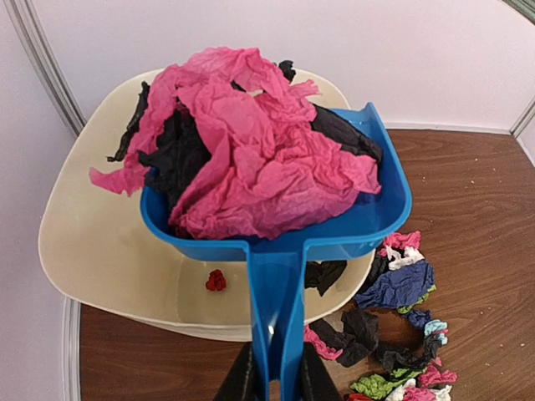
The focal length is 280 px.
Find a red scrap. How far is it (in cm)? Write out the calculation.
Position in the image: (216, 283)
Endpoints: (216, 270), (216, 291)
Size in the image = 291 - 270 = 21 px
Physical size ~ 2.9 cm
Distance from the camera = focal length * physical size / size in the image = 280 * 2.9 / 21 = 38.7 cm
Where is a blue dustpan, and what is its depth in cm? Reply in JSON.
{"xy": [381, 212], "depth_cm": 12.7}
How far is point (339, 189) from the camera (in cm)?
12.3
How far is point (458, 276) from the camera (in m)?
0.40
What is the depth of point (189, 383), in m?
0.31
